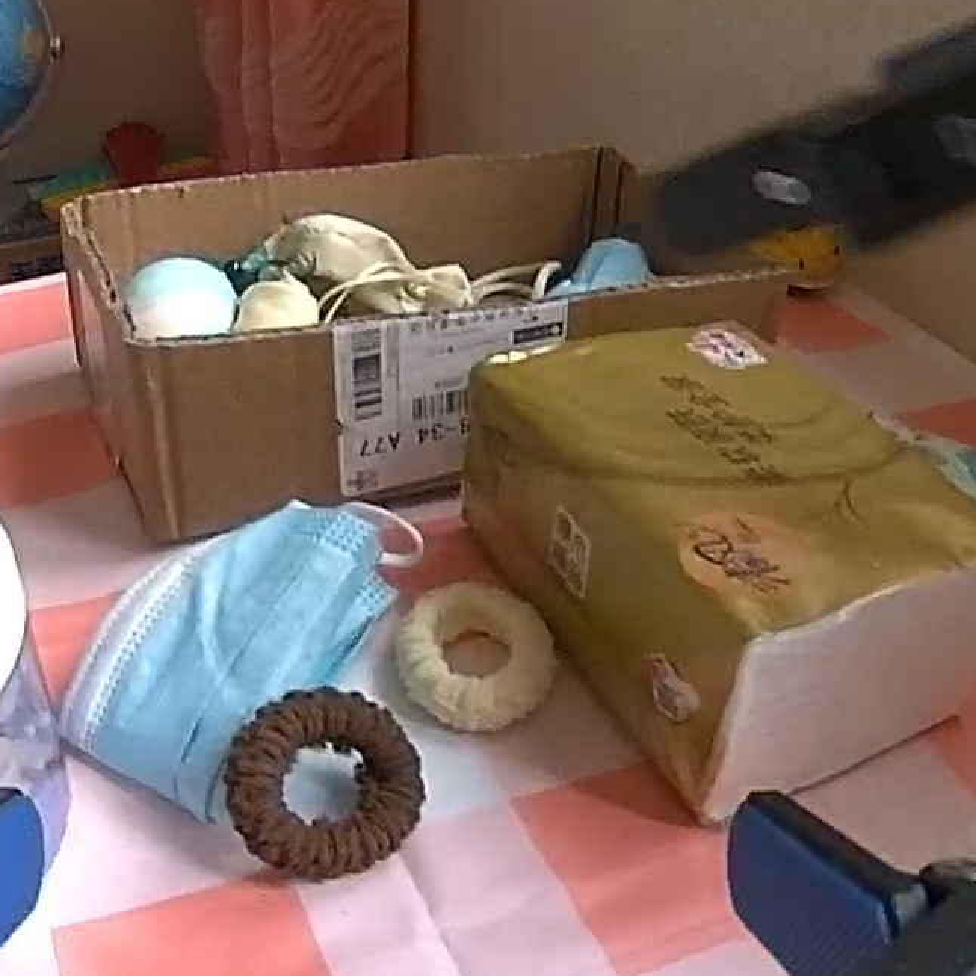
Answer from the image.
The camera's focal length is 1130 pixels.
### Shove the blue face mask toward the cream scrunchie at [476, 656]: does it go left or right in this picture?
right

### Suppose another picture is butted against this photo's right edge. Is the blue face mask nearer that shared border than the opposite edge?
no

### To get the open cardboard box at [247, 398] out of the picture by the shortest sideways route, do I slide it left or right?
left

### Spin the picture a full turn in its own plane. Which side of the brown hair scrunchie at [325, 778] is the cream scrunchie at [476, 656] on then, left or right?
right

